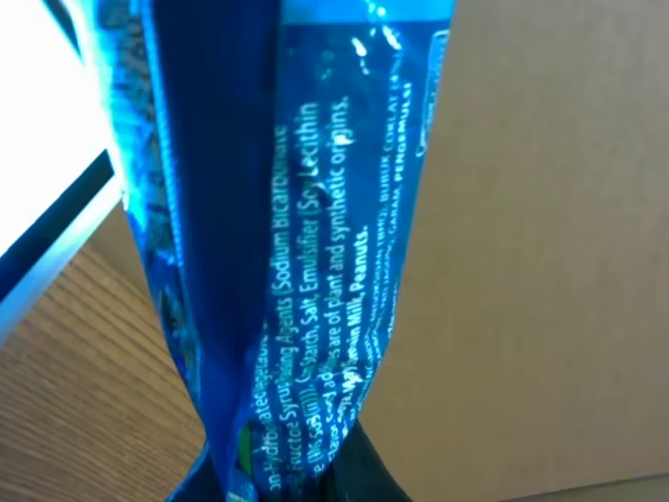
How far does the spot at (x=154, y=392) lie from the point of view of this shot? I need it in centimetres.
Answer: 22.8 centimetres or so.
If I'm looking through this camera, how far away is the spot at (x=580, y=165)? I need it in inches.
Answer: Looks like 10.3 inches.
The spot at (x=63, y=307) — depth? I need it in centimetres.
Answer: That's 18.7 centimetres.
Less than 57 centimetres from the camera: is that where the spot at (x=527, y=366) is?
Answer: yes
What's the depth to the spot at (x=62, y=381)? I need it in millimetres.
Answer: It's roughly 174 millimetres from the lens.
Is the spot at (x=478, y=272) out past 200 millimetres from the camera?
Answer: yes
